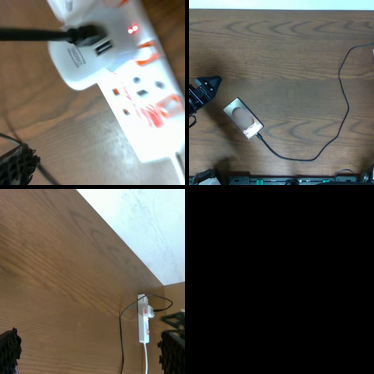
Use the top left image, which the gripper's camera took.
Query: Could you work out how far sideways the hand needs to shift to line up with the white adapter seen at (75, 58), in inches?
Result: Left by 1.0 in.
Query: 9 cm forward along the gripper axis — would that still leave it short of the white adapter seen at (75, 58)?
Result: No.
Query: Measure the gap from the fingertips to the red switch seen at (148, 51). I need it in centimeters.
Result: ~9.5 cm.
